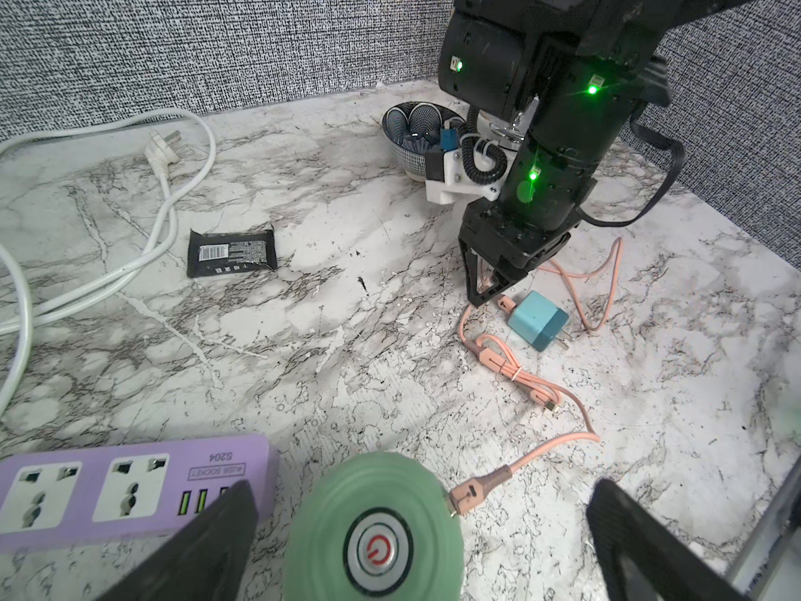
**Along the direction of approach, how far does the teal adapter near (x=538, y=320) lie ahead of the tips? Answer in meters. Round it.**
about 0.22 m

**How far are the gripper fingertips from the purple power strip near (x=206, y=463)? Answer in meters. Round it.**
about 0.19 m

**Which side would I find the teal adapter near (x=538, y=320) on relative to my fingers, left or right?**
right

